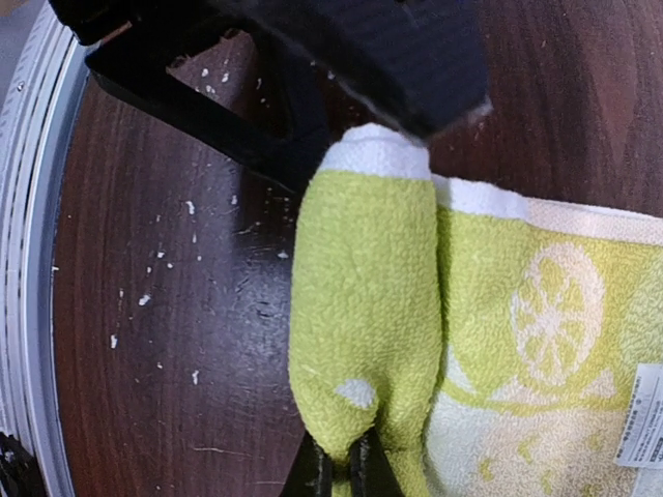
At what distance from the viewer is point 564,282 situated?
0.080 metres

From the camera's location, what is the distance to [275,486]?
115 mm

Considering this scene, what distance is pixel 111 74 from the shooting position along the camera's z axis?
7.4 cm

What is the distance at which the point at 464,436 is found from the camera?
83 mm

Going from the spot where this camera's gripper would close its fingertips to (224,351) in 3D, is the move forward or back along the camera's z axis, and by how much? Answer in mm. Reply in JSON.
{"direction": "forward", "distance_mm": 32}

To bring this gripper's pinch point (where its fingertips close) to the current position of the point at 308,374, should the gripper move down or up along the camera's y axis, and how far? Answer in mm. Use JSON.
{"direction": "up", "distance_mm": 26}

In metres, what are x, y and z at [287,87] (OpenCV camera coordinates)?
(-0.014, -0.044, 0.091)

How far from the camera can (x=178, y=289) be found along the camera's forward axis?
0.433 feet

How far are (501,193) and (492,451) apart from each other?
7.1 cm

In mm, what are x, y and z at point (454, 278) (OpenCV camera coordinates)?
(29, 8, 83)

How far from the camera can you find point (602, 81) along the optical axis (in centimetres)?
9.1

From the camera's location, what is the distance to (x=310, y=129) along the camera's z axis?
0.093 metres

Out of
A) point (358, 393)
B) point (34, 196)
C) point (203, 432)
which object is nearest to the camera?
point (358, 393)

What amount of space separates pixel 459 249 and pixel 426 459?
60mm

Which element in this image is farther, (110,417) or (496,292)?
(110,417)

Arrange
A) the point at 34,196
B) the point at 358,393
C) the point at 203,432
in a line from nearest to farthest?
the point at 358,393 → the point at 203,432 → the point at 34,196

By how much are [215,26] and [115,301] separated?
0.128 meters

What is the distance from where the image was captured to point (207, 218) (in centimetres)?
13.0

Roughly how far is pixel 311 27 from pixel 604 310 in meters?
0.098

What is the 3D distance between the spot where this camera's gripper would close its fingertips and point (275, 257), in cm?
6.2

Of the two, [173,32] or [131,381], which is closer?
[173,32]

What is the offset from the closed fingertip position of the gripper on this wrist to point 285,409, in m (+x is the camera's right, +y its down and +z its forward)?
(-0.020, 0.004, 0.024)

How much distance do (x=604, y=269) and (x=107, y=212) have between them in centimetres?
20.3

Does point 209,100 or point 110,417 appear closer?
point 209,100

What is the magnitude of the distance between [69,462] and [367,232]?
252mm

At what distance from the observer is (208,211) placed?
5.11 inches

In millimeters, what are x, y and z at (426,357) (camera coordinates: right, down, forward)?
(22, 27, 80)
